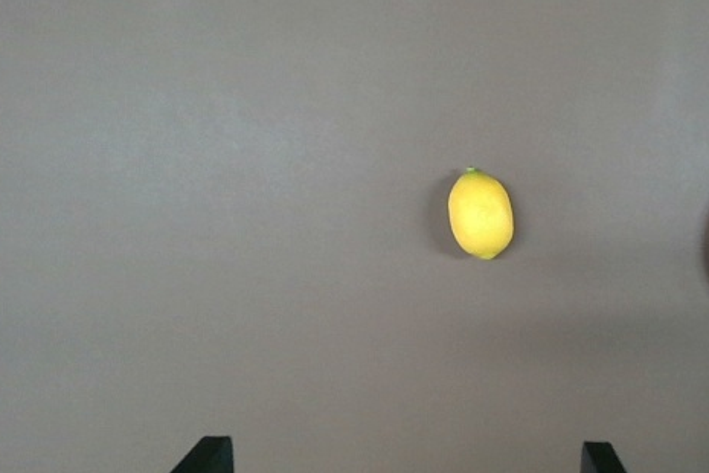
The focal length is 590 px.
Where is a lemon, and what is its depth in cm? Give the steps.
Location: (479, 206)
Opposite edges: (481, 171), (481, 258)
Size in pixels = 258 - 171 = 87 px
True size ≈ 8.6 cm
Depth = focal length · true size / size in pixels = 590 · 8.6 / 87 = 58.3 cm
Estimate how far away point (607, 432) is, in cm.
65.9
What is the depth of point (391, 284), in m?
0.632
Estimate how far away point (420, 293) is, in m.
0.634
